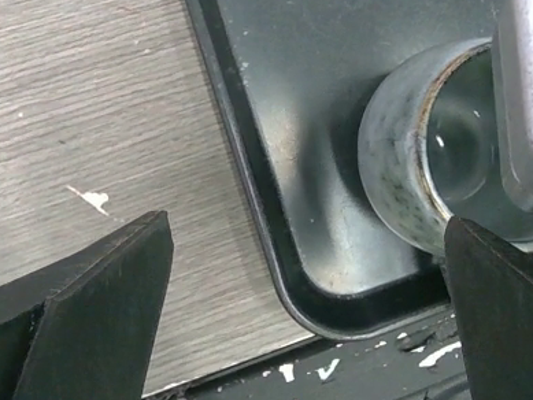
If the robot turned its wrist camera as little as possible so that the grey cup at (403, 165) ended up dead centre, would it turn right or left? right
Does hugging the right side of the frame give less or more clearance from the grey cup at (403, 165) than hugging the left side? less
